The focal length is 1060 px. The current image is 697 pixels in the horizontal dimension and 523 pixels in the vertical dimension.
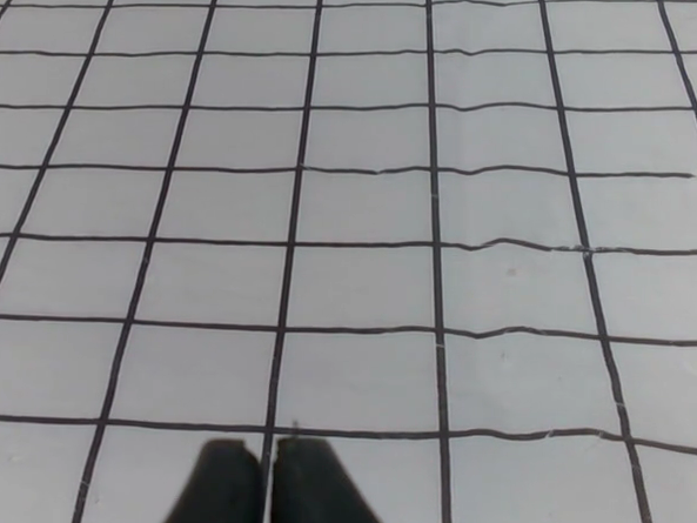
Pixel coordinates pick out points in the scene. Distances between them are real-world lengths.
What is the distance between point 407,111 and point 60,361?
15.9 centimetres

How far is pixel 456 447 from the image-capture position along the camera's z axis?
276mm

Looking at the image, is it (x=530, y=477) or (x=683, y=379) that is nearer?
(x=530, y=477)

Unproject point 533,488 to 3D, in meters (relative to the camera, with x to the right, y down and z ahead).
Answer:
(0.045, 0.056, 0.268)

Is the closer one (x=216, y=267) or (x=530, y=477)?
(x=530, y=477)

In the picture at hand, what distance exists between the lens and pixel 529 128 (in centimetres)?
37.6

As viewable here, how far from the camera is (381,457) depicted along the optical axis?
27.3cm

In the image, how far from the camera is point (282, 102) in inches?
15.27

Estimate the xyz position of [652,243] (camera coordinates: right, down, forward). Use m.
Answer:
(0.091, -0.005, 0.333)

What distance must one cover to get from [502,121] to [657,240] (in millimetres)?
73

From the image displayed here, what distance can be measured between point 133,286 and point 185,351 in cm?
3.3

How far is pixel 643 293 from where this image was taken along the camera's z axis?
318 mm

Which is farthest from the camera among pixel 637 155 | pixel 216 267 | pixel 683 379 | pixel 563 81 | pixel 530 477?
pixel 563 81

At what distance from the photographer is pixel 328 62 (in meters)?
0.407

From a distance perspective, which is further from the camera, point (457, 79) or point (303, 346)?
point (457, 79)

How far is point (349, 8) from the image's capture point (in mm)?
436

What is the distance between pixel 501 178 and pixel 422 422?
4.21 inches

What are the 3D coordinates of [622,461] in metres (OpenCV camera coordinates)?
(0.068, 0.050, 0.274)

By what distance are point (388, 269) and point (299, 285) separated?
28 millimetres

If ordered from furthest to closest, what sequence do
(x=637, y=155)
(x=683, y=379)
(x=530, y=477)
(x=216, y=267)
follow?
(x=637, y=155)
(x=216, y=267)
(x=683, y=379)
(x=530, y=477)

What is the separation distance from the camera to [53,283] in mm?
317

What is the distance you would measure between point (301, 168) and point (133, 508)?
0.142m

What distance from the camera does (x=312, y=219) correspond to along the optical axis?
1.119 feet
